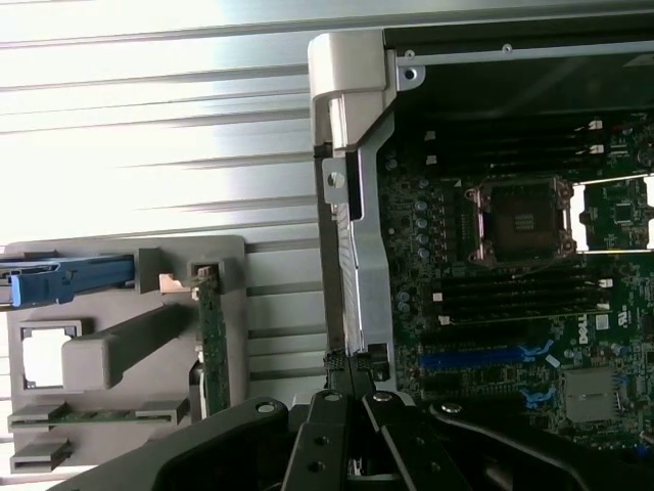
<question>Going by the picture, should the square chip at <523, 215> be shifted right or left to make it more off-centre?</question>
<answer>Right.</answer>
<question>If this image were displayed mirrored, would the square chip at <523, 215> show up on the right or left half?</question>
<answer>Left.</answer>
